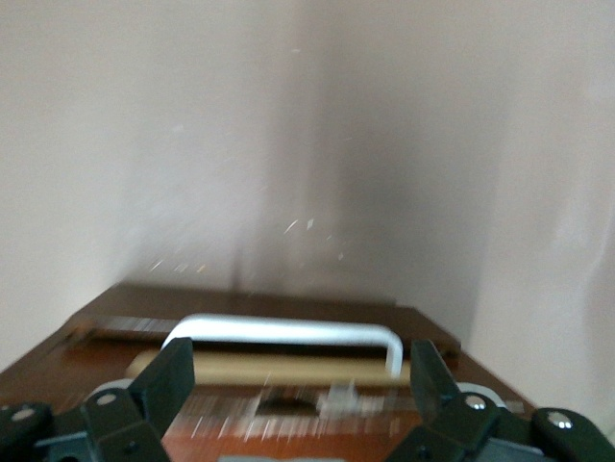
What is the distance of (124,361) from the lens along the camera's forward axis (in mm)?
239

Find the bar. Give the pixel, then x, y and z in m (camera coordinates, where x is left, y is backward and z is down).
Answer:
[297,380], at (0.008, -0.237, 0.093)

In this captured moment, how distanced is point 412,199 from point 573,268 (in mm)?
237

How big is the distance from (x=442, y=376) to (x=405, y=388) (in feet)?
0.454

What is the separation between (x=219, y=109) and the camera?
0.376m

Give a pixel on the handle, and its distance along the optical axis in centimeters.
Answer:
(289,331), 24.9 centimeters

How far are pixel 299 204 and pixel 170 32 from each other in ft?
0.689

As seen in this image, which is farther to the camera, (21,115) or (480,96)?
(480,96)

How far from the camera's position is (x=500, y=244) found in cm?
44.7

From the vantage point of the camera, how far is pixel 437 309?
1.456 ft

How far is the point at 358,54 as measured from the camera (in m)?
0.393

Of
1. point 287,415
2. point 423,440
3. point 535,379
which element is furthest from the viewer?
point 535,379

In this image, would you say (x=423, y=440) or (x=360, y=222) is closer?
(x=423, y=440)

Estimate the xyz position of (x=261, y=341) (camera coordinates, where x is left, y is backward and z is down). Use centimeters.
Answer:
(3.4, -26.2, 7.5)

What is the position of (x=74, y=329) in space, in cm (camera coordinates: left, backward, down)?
(17.1, -26.7, 6.8)

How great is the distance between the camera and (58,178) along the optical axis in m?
0.358

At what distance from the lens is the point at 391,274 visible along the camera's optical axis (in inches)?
16.87

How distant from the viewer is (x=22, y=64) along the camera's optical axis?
1.121 feet

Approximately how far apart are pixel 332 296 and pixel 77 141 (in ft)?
0.993
